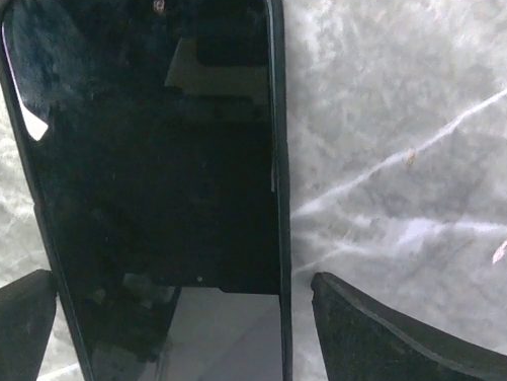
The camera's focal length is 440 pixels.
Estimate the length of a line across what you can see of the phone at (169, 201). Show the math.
Real size ≈ 7.7 cm
Edges: (34, 206), (287, 197)
Size in the image = √((287 − 34)² + (206 − 197)²) = 253 px
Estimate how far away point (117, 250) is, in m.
0.139
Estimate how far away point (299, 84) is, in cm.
12.5
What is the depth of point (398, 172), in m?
0.135
